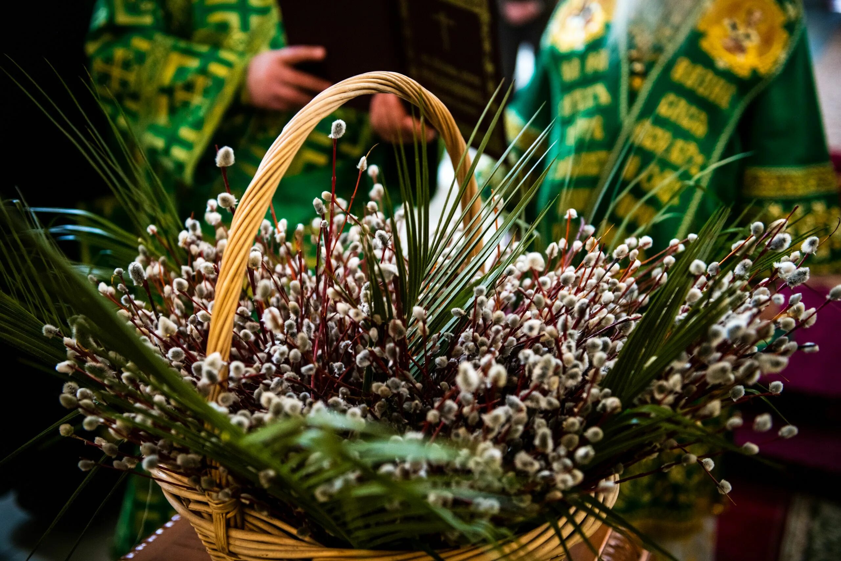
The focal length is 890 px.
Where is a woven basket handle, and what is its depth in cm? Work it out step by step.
Position in the image: (280, 166)
Edges: (207, 347), (421, 87)
Span in the image = sqrt((421 - 207)^2 + (347 - 87)^2) = 337 px
Physical span: about 27.0 cm
Distance = focal length * physical span / span in the image = 890 * 27.0 / 337 = 71.3 cm
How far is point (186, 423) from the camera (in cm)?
69.3
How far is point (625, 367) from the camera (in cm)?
69.3
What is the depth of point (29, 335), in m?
0.776
